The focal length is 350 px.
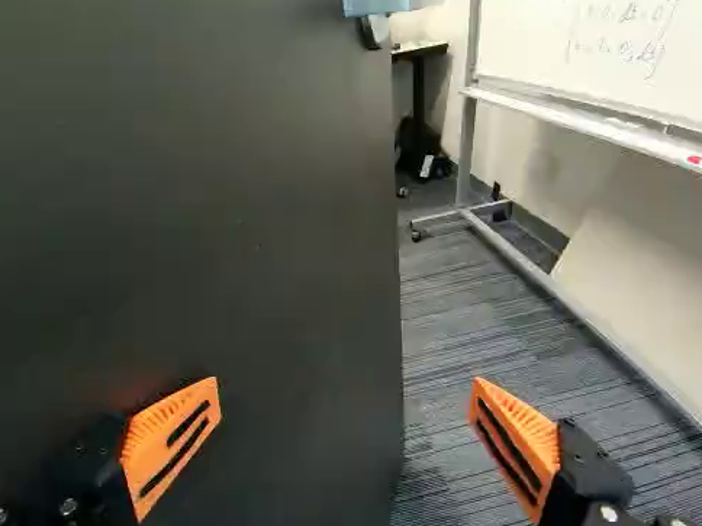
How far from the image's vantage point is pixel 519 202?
193.0 cm

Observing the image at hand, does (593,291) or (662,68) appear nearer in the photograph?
(662,68)

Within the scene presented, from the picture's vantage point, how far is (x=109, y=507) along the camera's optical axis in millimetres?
98

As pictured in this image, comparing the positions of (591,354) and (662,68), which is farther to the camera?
(591,354)

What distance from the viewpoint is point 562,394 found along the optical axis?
3.493 feet

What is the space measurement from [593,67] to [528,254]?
2.863 feet

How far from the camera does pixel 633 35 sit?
89.2 centimetres

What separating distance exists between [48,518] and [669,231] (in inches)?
53.07

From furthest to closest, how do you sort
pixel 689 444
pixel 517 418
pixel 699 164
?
pixel 689 444 → pixel 699 164 → pixel 517 418

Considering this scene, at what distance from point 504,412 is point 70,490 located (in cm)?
16.0

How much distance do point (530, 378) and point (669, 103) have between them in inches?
31.30

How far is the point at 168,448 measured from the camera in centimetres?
13.4

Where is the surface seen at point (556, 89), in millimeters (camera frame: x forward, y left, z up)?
(1152, -619, 520)

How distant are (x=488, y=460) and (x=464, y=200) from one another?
4.469 feet

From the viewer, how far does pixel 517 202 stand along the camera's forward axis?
1.95 m

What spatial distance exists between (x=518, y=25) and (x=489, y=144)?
886 millimetres

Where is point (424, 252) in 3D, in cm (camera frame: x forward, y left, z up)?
(184.8, -37.7, 4.7)

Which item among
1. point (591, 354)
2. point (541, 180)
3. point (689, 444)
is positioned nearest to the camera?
point (689, 444)

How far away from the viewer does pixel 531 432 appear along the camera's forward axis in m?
0.13

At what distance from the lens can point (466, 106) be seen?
1680 mm

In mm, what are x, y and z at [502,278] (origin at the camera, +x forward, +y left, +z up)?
(1585, -674, -77)

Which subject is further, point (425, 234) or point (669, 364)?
point (425, 234)

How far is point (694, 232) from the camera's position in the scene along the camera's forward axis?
944mm
